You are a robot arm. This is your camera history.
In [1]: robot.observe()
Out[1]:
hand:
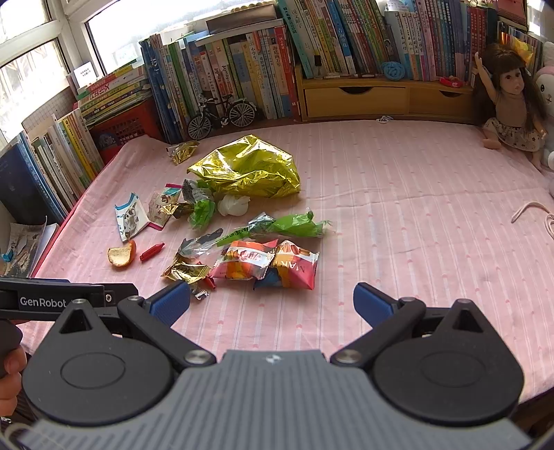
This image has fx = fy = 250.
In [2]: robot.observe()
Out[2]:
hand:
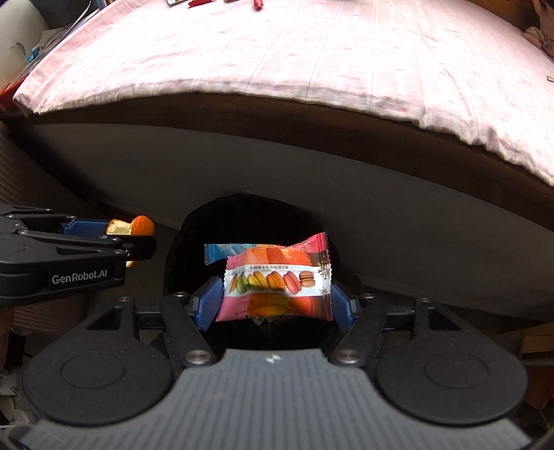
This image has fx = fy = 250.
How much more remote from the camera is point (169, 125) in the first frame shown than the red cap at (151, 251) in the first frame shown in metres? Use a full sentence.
Compared with the red cap at (151, 251) in the first frame shown, point (169, 125) in the first frame shown is farther from the lens by 0.246 m.
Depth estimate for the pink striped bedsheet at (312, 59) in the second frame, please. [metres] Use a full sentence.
The estimated depth of the pink striped bedsheet at (312, 59) in the second frame from the camera is 0.174 m.
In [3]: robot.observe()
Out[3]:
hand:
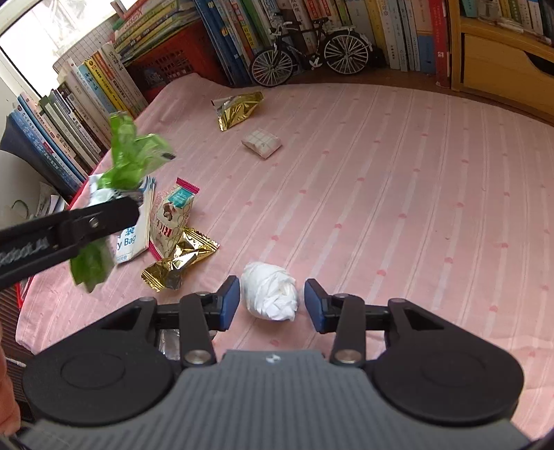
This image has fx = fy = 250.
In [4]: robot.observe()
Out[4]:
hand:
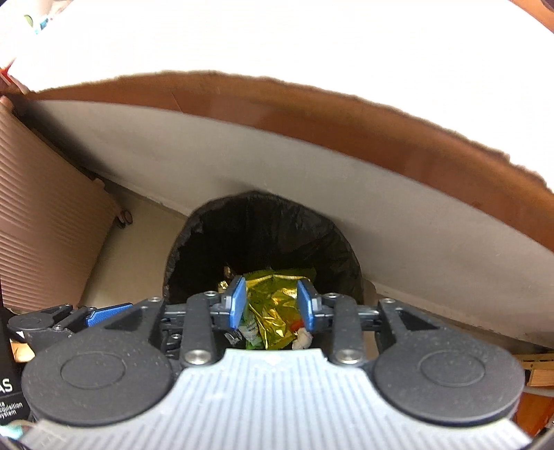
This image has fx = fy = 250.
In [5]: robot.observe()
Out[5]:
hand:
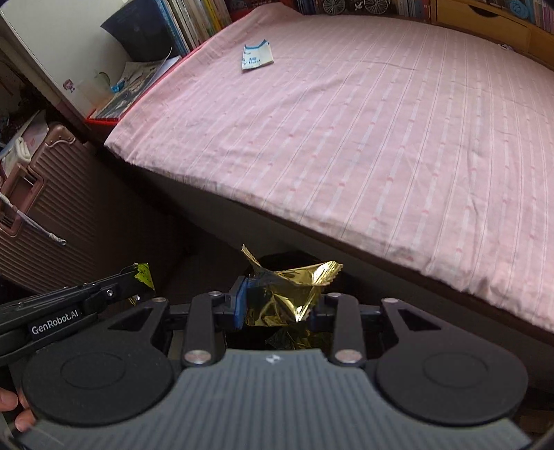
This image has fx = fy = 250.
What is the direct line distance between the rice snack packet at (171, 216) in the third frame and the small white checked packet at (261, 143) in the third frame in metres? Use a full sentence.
The estimated distance from the small white checked packet at (261, 143) in the third frame to the rice snack packet at (171, 216) in the third frame is 0.118 m.
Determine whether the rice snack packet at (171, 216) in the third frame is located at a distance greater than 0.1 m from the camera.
yes
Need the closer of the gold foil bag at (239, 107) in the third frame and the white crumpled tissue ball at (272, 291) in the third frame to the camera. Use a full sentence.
Checking the gold foil bag at (239, 107) in the third frame against the white crumpled tissue ball at (272, 291) in the third frame, the one with less depth is the white crumpled tissue ball.
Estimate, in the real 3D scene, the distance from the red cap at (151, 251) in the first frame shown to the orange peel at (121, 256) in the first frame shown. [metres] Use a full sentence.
The estimated distance from the orange peel at (121, 256) in the first frame shown to the red cap at (151, 251) in the first frame shown is 0.064 m.
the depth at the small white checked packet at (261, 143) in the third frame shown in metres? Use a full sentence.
The estimated depth of the small white checked packet at (261, 143) in the third frame shown from the camera is 0.262 m.
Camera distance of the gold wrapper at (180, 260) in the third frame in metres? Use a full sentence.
The distance from the camera to the gold wrapper at (180, 260) in the third frame comes out to 0.211 m.
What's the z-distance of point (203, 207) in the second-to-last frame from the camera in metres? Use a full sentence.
Looking through the camera, point (203, 207) in the second-to-last frame is about 0.358 m away.
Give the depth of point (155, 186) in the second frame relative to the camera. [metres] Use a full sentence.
Point (155, 186) in the second frame is at a depth of 0.516 m.
